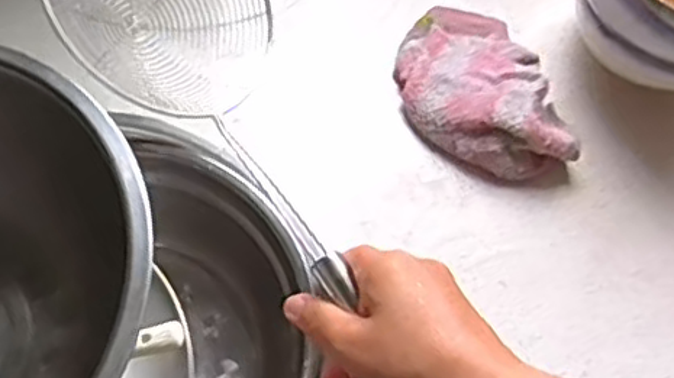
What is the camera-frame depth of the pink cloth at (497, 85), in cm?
67.0
